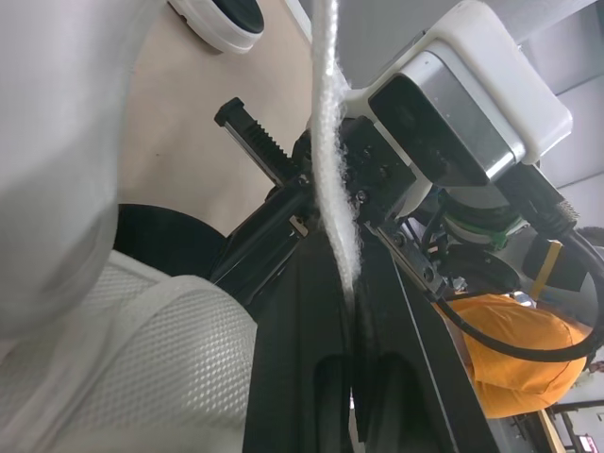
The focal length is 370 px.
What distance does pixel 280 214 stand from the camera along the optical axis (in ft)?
0.444

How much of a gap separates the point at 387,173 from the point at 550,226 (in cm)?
5.4

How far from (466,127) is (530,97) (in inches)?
0.69

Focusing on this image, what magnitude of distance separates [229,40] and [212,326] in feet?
0.750

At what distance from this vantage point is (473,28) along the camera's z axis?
95 mm

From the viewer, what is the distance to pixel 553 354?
0.166 meters

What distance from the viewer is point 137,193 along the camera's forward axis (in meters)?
0.148

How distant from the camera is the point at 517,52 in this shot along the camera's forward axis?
9.5 cm

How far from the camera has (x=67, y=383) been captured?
0.072m

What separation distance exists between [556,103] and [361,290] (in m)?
0.075

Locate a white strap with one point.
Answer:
(329, 188)

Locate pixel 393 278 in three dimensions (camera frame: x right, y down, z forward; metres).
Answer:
(0.016, 0.010, 0.066)

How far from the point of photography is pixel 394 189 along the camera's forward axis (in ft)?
0.435

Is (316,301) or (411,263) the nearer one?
(316,301)

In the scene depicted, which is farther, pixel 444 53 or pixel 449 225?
pixel 449 225

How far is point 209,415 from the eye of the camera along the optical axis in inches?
3.20

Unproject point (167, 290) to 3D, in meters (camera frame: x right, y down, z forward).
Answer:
(-0.034, 0.017, 0.093)

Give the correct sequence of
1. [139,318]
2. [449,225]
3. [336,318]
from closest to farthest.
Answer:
[336,318] < [139,318] < [449,225]
